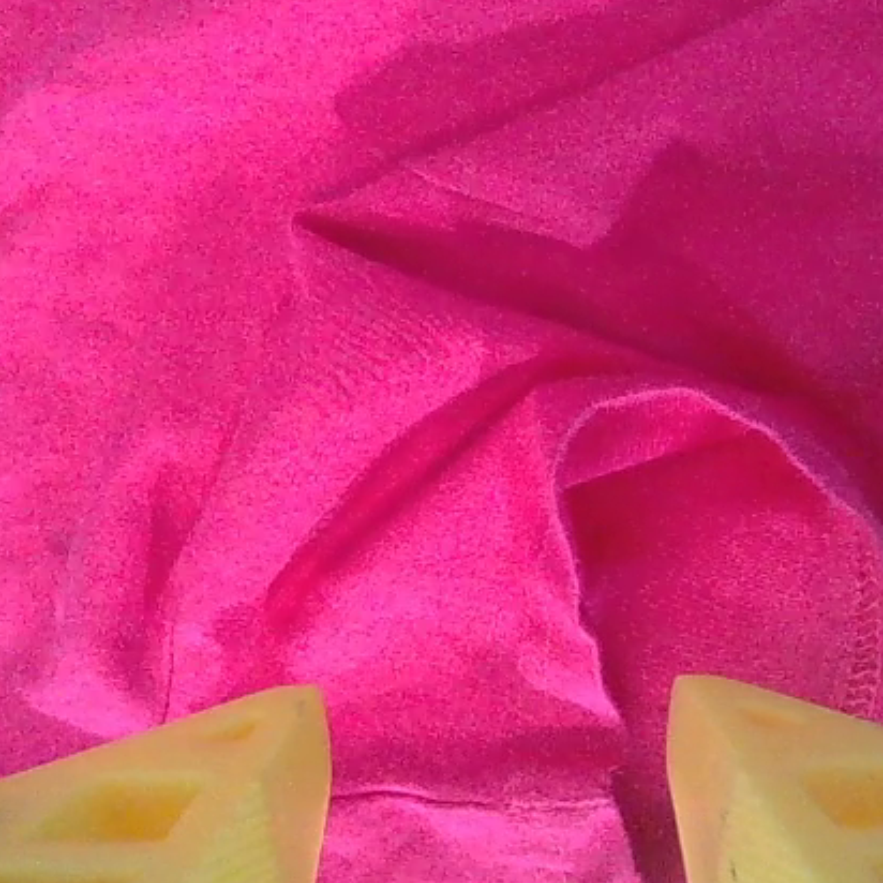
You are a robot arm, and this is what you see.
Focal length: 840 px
Q: Where does the rumpled sleeve at <701, 513> sit laterally compared with the fingertips in cm? A rough figure will do. Positive means right.
A: 4
Q: Forward distance along the gripper's pointing direction, fingertips to the rumpled sleeve at <701, 513> in cm? A rough figure will do.
A: 6
